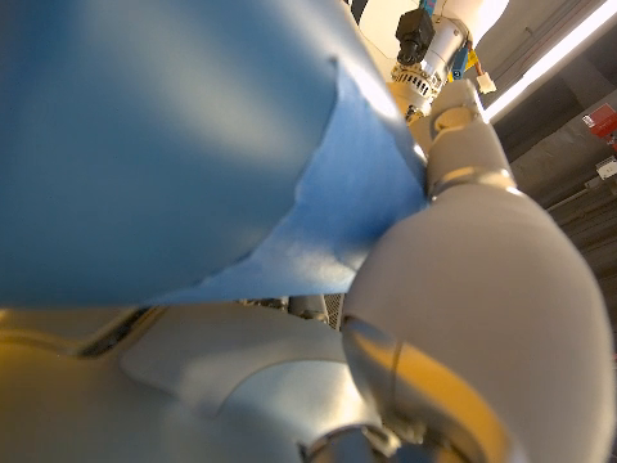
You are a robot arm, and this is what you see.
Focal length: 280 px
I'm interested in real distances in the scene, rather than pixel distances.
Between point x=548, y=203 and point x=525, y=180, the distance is 1 foot.
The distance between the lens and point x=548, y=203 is 8 feet.
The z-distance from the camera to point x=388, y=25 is 11 feet.
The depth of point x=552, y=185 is 8 feet.
